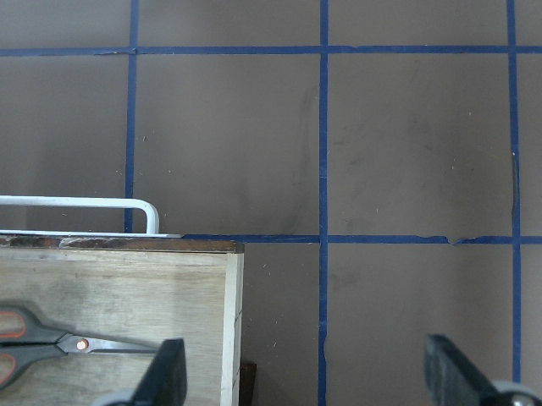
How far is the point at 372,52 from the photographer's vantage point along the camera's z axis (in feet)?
1.615

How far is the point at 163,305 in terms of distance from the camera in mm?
367

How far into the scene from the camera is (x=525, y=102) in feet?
1.600

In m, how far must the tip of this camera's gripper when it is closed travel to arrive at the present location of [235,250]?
0.156

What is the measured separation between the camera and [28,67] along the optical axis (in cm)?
49.6

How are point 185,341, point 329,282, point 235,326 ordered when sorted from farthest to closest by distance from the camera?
point 329,282 → point 185,341 → point 235,326

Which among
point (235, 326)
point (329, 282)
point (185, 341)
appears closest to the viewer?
point (235, 326)

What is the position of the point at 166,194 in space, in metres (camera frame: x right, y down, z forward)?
(-0.132, -0.012, 0.490)

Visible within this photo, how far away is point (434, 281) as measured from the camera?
48.3cm

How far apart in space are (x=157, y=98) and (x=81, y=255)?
237 millimetres

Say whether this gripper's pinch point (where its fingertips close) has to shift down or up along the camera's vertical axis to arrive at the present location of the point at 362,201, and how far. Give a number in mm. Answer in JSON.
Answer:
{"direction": "up", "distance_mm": 61}

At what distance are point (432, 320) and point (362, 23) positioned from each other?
1.248 ft

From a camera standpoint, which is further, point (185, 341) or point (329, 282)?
point (329, 282)

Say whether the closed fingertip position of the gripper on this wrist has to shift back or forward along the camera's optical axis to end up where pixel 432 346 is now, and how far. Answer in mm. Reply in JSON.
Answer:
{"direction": "back", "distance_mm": 23}

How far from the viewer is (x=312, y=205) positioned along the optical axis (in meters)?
0.488

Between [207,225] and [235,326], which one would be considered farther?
[207,225]

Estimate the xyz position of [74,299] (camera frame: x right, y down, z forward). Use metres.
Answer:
(-0.186, 0.089, 0.371)

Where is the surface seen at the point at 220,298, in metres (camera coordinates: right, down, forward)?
(-0.048, 0.087, 0.366)

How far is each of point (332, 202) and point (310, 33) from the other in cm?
21.5

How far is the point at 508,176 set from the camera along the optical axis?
0.486 meters

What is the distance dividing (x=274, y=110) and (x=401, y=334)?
0.318 meters

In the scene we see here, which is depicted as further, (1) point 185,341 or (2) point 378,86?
(2) point 378,86

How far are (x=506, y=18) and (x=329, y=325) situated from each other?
443mm

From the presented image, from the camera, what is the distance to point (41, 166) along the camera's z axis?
1.613 feet

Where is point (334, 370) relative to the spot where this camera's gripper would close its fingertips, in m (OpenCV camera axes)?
(0.065, 0.145, 0.320)

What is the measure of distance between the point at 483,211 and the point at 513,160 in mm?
75

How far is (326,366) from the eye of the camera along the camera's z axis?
48.1cm
